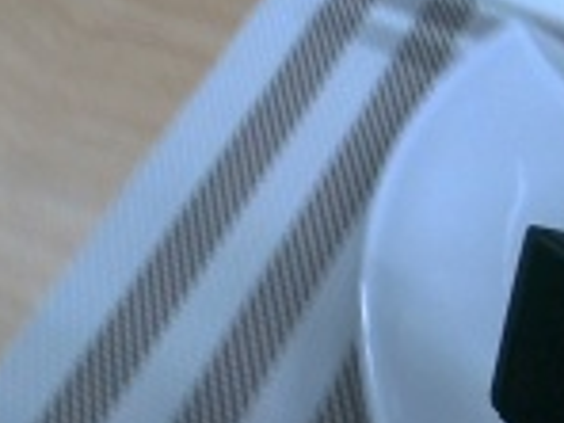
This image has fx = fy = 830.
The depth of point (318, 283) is 18 cm.
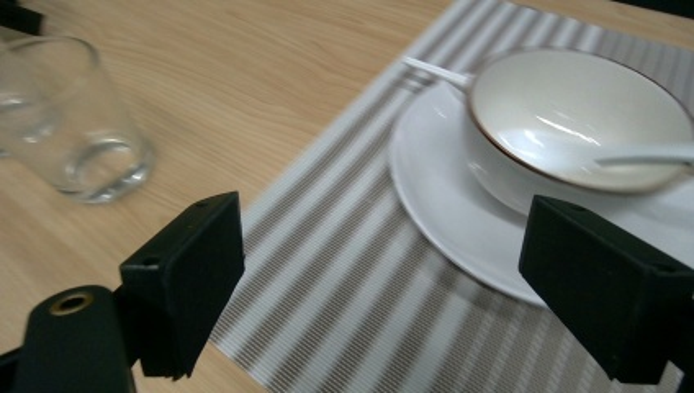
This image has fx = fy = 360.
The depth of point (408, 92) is 31 cm.
